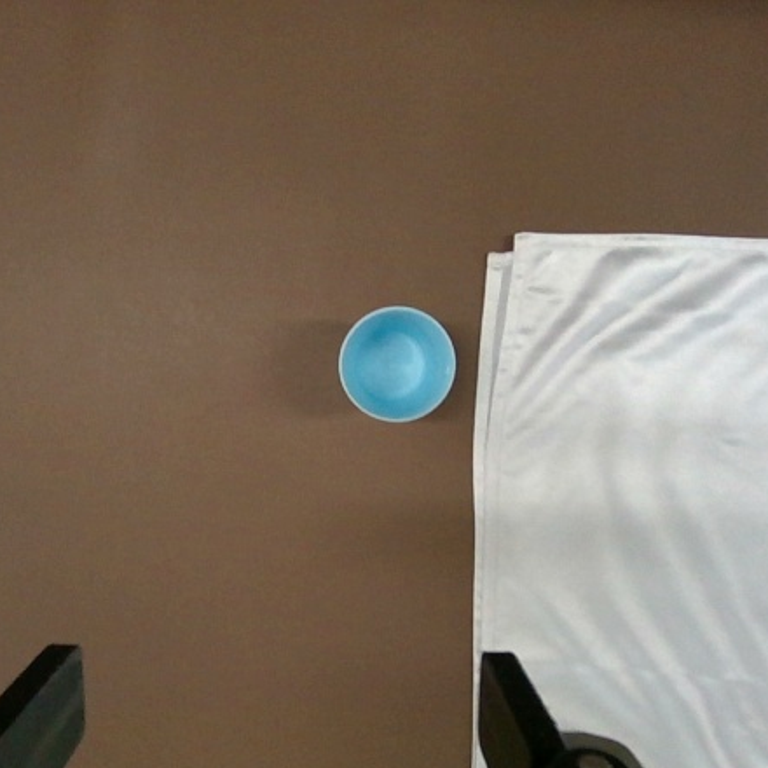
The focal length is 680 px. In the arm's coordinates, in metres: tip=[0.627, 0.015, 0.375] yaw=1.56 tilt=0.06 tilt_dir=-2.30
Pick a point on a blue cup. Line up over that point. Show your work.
Blue cup: pixel (398, 353)
Going straight down, the gripper lands at: (335, 481)
Offset right in the picture: about 0.052 m
Offset up in the picture: about 0.100 m
Picture right, in the arm's axes = (cos(yaw), sin(yaw)) = (cos(1.56), sin(1.56)) = (0.011, 1.000)
Picture up, in the arm's axes = (-sin(yaw), cos(yaw)) = (-1.000, 0.011)
Move = offset right * picture right + offset up * picture up = 0.052 * (0.011, 1.000) + 0.100 * (-1.000, 0.011) = (-0.099, 0.053) m
Target = tip + move = (0.627, 0.015) + (-0.099, 0.053) = (0.528, 0.068) m
Distance to move = sqrt((-0.099)^2 + 0.053^2) = 0.112 m
Lined up before the move (within 0.02 m)? 0.112 >= 0.02, so no
